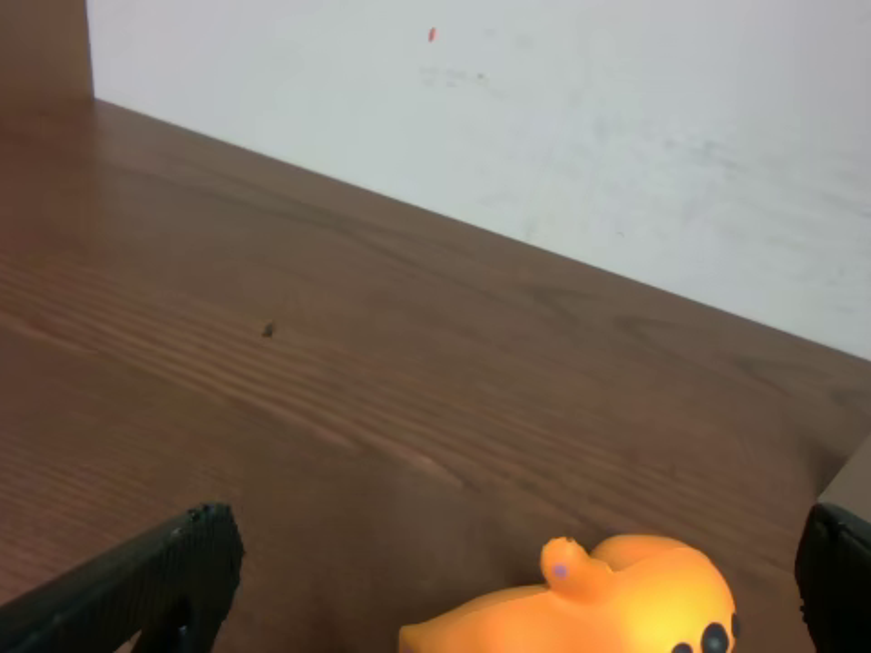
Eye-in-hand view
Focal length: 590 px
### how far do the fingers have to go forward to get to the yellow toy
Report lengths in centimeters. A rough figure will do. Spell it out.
Eight centimetres

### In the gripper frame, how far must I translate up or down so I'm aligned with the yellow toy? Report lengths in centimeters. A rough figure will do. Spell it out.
Down: eleven centimetres

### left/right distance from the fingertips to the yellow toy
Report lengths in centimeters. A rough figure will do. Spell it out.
Right: five centimetres

